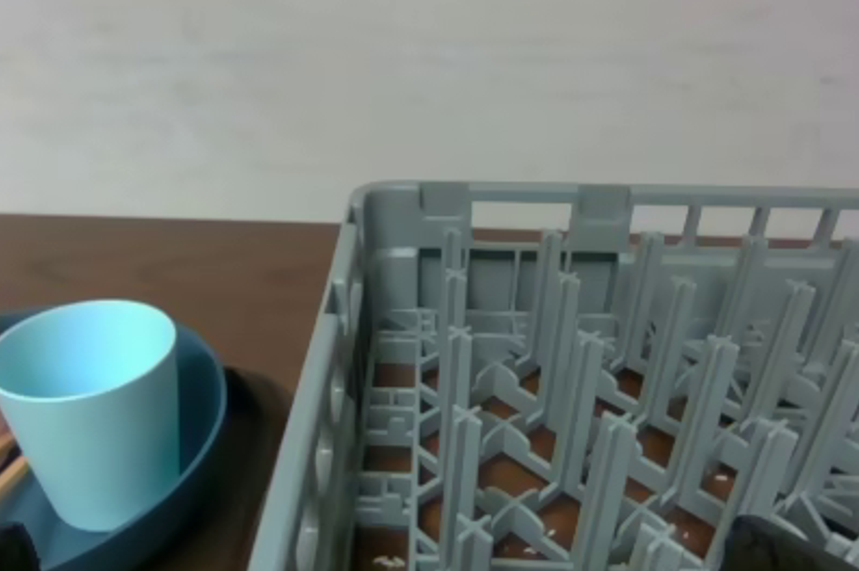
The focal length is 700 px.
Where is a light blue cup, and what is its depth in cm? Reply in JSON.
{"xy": [78, 368], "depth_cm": 31.6}
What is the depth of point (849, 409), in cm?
28.2
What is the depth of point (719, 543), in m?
0.285
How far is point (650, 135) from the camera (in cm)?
55.6
